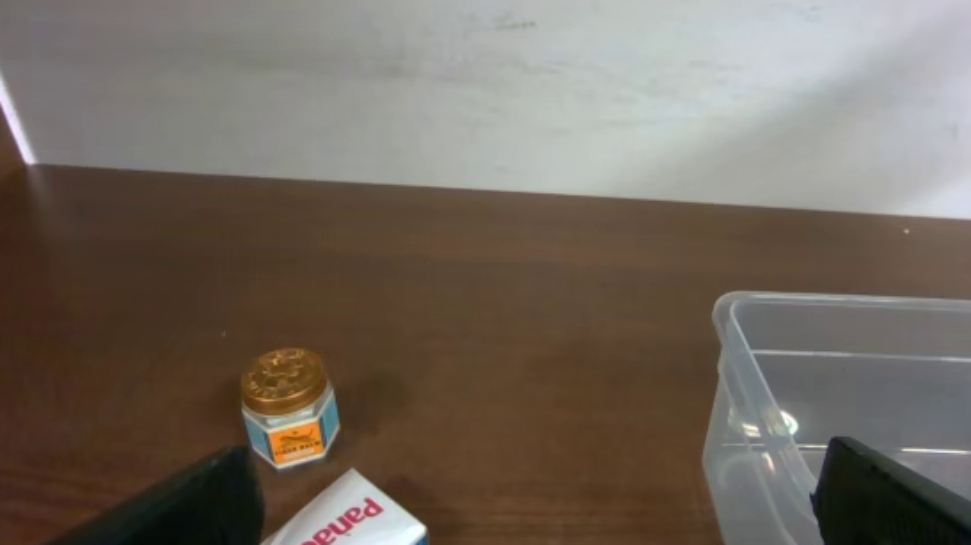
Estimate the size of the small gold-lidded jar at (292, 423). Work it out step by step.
Real span ≈ 5.7 cm
Opposite edges: (274, 352), (303, 462)
Span in pixels = √((303 - 274)² + (462 - 352)²) = 114 px
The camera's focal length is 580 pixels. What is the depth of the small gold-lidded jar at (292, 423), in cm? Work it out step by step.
Distance = focal length × real span / span in pixels = 580 × 5.7 / 114 = 29.0 cm
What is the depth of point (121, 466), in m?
0.29
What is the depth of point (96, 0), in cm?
54.1
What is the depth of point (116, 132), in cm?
60.4
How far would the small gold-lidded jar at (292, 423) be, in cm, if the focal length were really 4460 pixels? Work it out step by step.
Distance = focal length × real span / span in pixels = 4460 × 5.7 / 114 = 223.0 cm
